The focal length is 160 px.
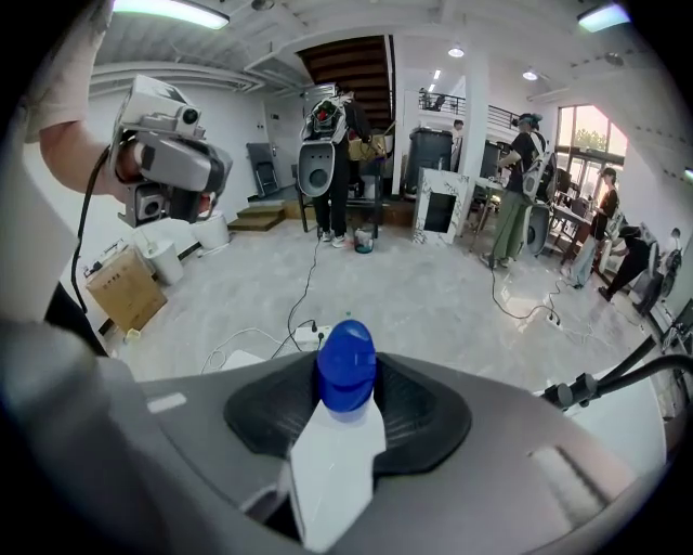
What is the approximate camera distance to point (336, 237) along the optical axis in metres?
1.765

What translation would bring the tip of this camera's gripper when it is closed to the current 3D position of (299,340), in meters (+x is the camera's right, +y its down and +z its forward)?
(-0.297, 0.347, 0.806)

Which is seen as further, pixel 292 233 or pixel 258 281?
pixel 292 233

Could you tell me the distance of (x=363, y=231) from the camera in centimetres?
160.2

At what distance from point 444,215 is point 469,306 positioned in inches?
39.72

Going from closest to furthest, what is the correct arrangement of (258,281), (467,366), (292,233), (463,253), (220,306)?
1. (467,366)
2. (220,306)
3. (258,281)
4. (463,253)
5. (292,233)

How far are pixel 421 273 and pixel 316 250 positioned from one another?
108.8 centimetres

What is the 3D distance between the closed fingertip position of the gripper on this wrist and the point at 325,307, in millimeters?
1051

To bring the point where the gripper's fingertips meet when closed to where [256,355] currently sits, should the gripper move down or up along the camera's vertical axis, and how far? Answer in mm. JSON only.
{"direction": "down", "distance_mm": 430}

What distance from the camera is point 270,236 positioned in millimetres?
2093

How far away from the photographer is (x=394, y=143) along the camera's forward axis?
5.857 ft

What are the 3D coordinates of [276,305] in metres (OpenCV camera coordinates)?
(-0.549, 0.232, 1.147)

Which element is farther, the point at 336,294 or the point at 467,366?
the point at 336,294

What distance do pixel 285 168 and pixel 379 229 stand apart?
128.19 inches

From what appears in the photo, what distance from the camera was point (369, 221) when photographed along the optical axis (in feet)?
7.670

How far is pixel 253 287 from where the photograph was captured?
51.16 inches

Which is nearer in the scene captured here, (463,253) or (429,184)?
(429,184)

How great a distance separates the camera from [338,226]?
5.460ft

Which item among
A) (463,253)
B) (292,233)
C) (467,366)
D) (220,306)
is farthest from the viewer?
(292,233)

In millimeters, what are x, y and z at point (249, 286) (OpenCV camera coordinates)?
(-889, 112, 1307)

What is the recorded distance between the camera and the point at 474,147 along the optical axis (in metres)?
1.321

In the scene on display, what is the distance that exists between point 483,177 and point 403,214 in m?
1.300

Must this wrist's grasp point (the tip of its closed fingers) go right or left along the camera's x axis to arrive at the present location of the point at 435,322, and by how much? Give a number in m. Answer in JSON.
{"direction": "right", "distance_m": 0.575}

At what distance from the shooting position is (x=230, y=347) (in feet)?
2.800

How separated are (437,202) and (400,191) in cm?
84.7

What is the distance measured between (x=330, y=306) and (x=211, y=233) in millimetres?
2012

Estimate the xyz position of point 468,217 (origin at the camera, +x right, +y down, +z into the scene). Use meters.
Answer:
(1.593, -0.766, 1.859)
